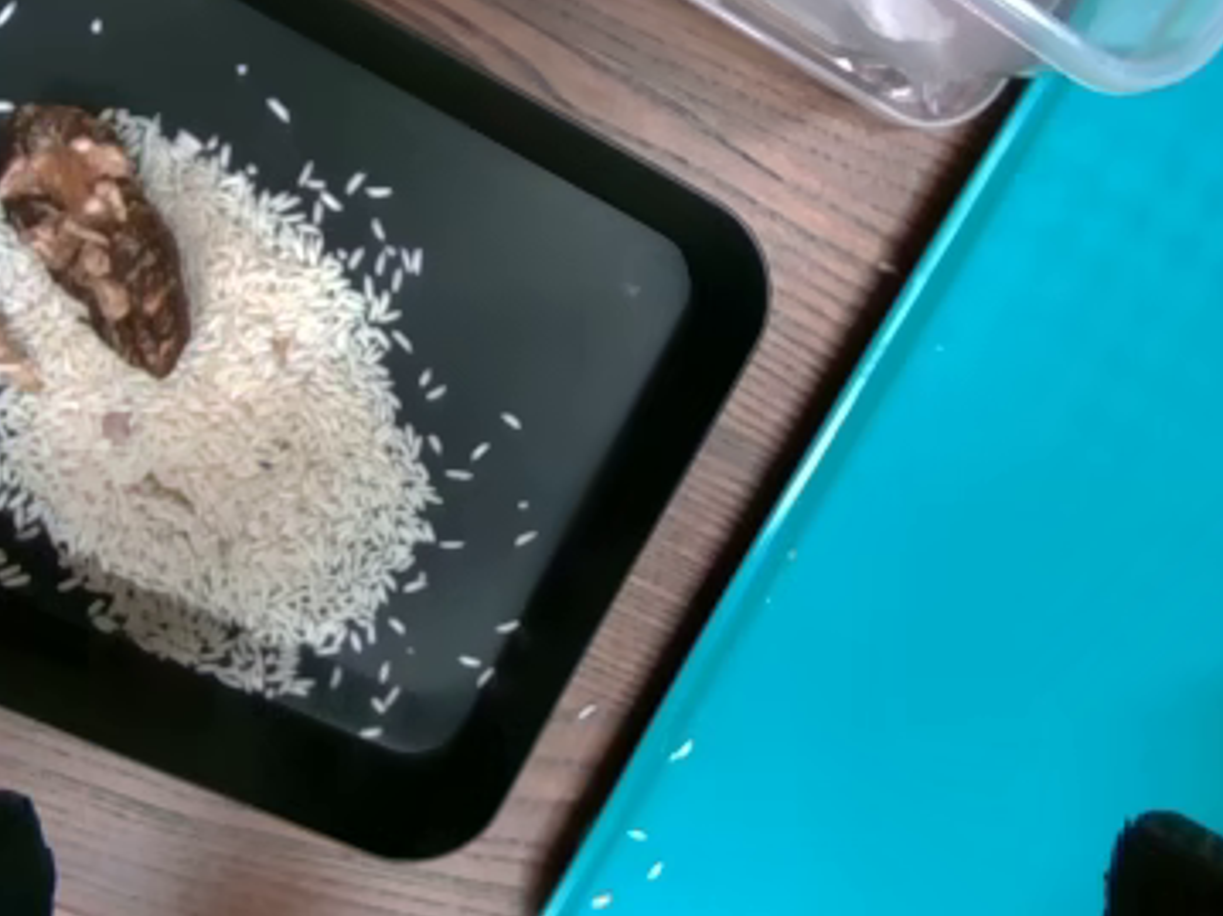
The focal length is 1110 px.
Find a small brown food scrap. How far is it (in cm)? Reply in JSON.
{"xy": [83, 216], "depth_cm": 25.5}
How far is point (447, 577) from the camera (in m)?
0.308
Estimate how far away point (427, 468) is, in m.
0.300
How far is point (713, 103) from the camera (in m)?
0.292
